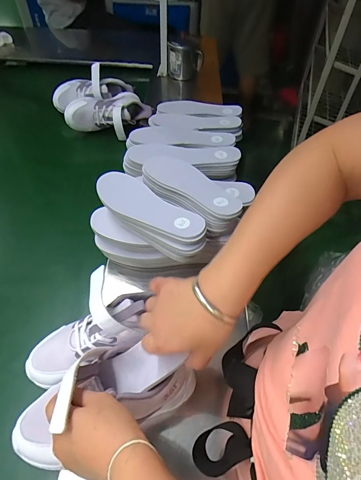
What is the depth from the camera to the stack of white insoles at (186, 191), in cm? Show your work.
Edges: (147, 160), (235, 224)
Actual size parallel to the image plane ≈ 18.7 cm
Size in pixels = √((235 - 147)² + (224 - 160)²) = 109 px
Focal length ≈ 310 px
Depth = focal length · actual size / size in pixels = 310 · 18.7 / 109 = 53.2 cm
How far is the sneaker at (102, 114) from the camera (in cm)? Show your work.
Edges: (71, 101), (147, 119)
Actual size parallel to the image plane ≈ 20.7 cm
Size in pixels = √((147 - 71)² + (119 - 101)²) = 78 px
Depth = focal length · actual size / size in pixels = 310 · 20.7 / 78 = 82.3 cm
